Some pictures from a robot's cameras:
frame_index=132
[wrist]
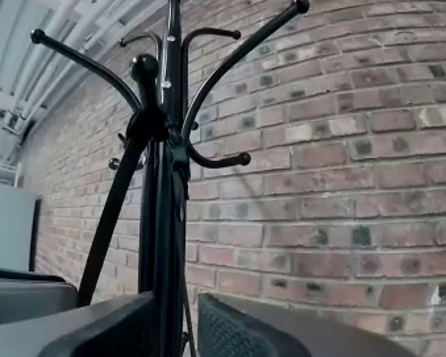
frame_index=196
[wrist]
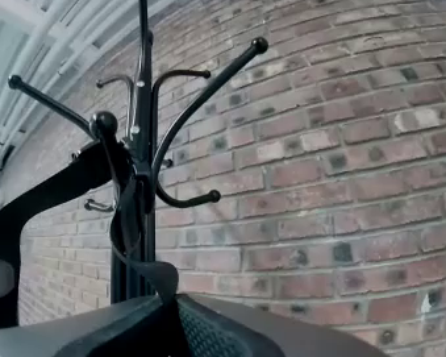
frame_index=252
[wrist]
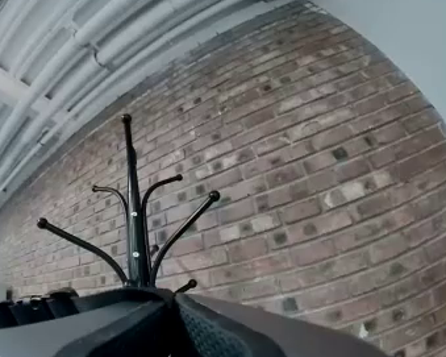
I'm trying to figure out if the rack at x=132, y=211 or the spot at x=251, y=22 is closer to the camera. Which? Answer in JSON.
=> {"answer": "rack at x=132, y=211"}
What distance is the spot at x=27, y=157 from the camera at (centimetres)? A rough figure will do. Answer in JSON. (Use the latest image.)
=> {"answer_cm": 115}
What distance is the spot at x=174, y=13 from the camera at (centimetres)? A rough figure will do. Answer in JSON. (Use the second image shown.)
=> {"answer_cm": 85}
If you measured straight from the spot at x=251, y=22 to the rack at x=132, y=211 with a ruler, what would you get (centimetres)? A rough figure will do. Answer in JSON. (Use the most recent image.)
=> {"answer_cm": 116}
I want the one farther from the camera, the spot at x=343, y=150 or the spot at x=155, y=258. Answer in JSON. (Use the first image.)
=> {"answer": "spot at x=343, y=150"}
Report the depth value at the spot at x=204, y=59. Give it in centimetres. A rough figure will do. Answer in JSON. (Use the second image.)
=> {"answer_cm": 65}
